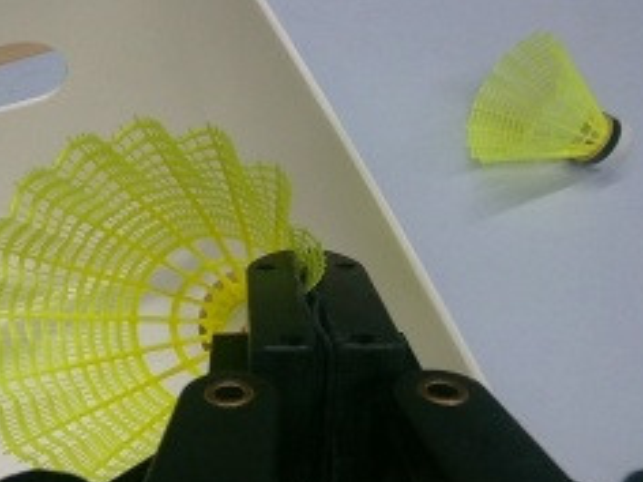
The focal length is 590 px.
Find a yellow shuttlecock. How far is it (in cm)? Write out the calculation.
Position in the image: (538, 121)
Edge pixels: (549, 34), (549, 159)
Size in pixels = 159 - 34 = 125 px
Physical size ≈ 5.9 cm
Distance from the camera = focal length * physical size / size in pixels = 590 * 5.9 / 125 = 27.8 cm
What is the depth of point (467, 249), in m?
0.300
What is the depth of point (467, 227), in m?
0.305
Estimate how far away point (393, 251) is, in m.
0.122
